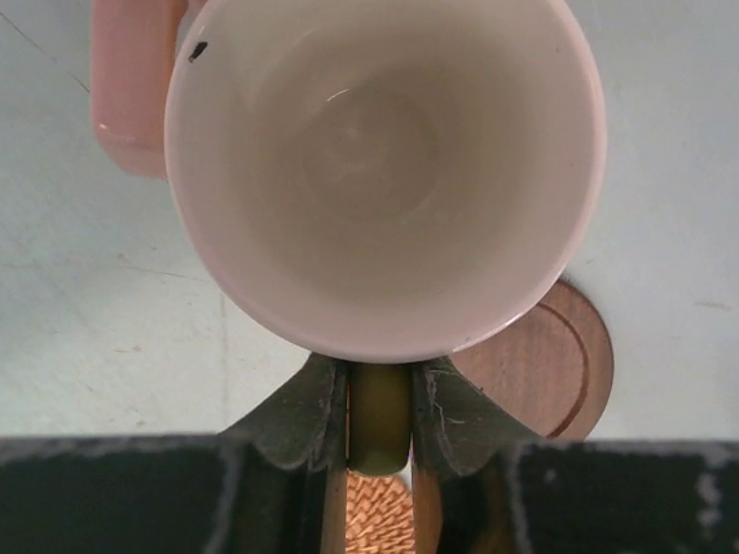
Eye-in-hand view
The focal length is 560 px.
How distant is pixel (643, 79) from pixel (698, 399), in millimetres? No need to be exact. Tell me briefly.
The Euclidean distance from pixel (698, 399) to pixel (643, 79) measures 132 mm.
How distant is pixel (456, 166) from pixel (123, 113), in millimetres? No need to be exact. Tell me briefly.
The Euclidean distance from pixel (123, 113) to pixel (456, 166) measures 77 mm.
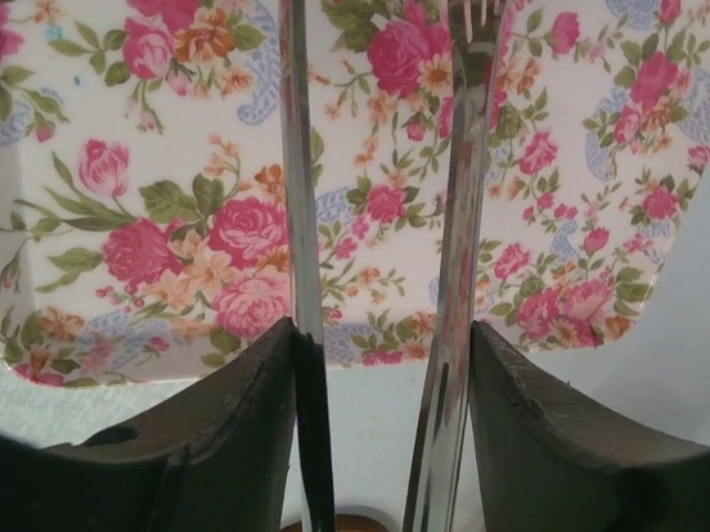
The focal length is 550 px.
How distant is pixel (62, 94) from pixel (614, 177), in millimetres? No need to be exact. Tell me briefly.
The Euclidean distance from pixel (614, 177) to pixel (62, 94) measures 231 mm.
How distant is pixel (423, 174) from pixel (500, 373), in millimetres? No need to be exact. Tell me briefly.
The Euclidean distance from pixel (500, 373) to pixel (423, 174) measures 132 mm.
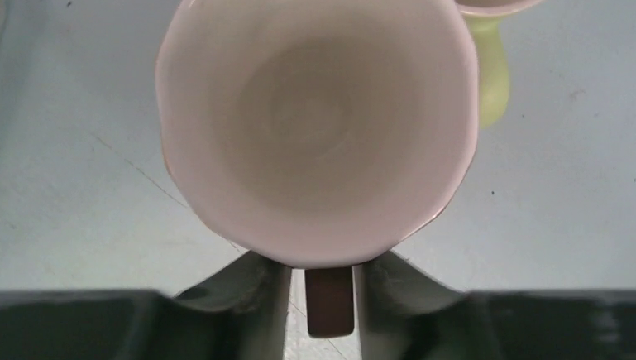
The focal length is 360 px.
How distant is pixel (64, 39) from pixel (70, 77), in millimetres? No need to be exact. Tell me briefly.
The Euclidean distance from pixel (70, 77) to pixel (64, 39) measures 18 mm.
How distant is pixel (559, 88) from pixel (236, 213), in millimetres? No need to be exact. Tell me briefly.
The Euclidean distance from pixel (236, 213) to pixel (559, 88) measures 223 mm.
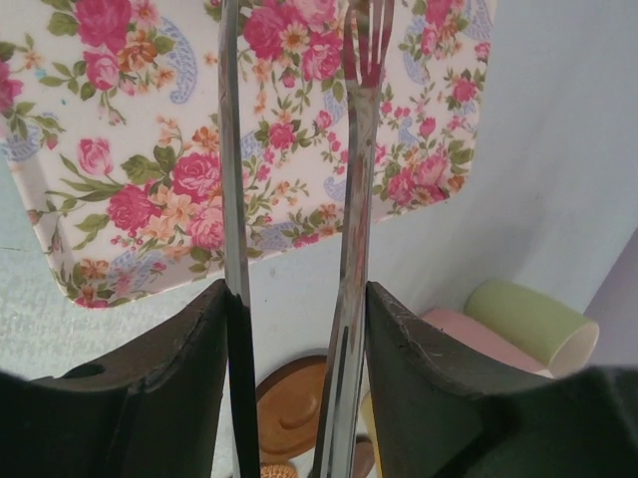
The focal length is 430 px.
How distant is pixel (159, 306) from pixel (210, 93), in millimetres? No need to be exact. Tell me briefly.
The Euclidean distance from pixel (210, 93) to pixel (159, 306) measures 134 mm.
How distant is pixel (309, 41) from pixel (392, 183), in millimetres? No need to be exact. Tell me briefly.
The Euclidean distance from pixel (392, 183) to pixel (309, 41) measures 124 mm.
